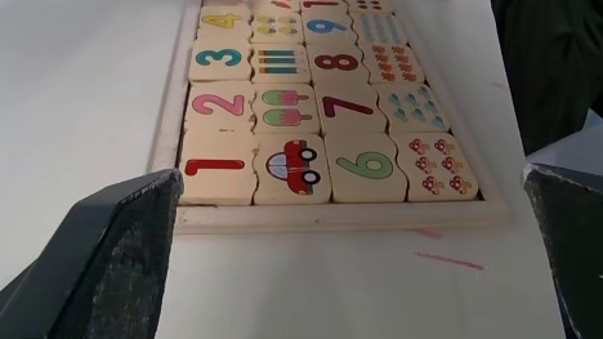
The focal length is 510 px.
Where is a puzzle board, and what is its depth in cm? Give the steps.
Location: (311, 119)
Edge pixels: (163, 110), (454, 104)
Apparent size = sqrt((454 - 163)**2 + (110 - 104)**2) = 291 px
True size ~ 13.0 cm
Distance = focal length * true size / apparent size = 510 * 13.0 / 291 = 22.8 cm
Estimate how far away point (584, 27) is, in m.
0.837
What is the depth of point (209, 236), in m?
0.167
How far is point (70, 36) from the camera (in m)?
0.259
